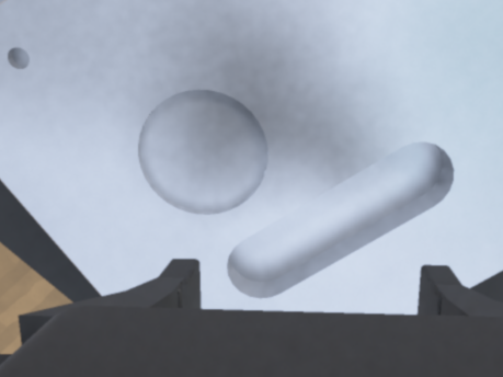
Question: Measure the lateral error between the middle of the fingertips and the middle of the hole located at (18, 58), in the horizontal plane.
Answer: About 11cm

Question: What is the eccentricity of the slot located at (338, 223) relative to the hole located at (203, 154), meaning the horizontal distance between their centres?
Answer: About 6cm

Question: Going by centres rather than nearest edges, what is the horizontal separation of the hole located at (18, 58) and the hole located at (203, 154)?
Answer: About 7cm

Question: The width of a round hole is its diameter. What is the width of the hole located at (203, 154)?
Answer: About 5cm

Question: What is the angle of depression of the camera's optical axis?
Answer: About 71°

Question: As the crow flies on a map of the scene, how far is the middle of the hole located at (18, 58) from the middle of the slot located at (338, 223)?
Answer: About 13cm

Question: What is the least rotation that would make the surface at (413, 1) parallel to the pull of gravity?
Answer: About 90°

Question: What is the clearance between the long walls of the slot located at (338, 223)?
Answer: About 3cm

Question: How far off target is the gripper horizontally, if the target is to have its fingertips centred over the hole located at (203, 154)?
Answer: About 4cm

